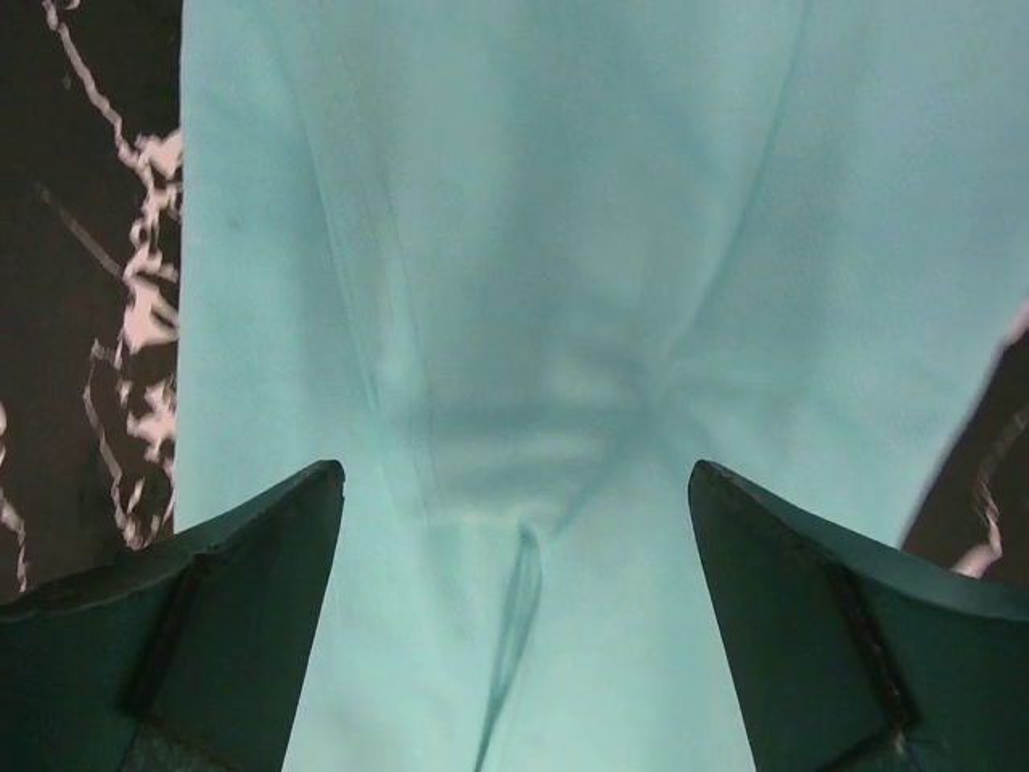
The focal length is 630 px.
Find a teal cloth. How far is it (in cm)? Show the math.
Position in the image: (526, 256)
Edge pixels: (180, 386), (979, 386)
Size in pixels = 979 - 180 = 799 px
Actual size ≈ 23.9 cm
Distance from the camera = focal length · actual size / size in pixels = 630 · 23.9 / 799 = 18.8 cm
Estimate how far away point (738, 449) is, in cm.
18.8
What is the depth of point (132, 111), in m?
0.174
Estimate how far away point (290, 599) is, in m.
0.115
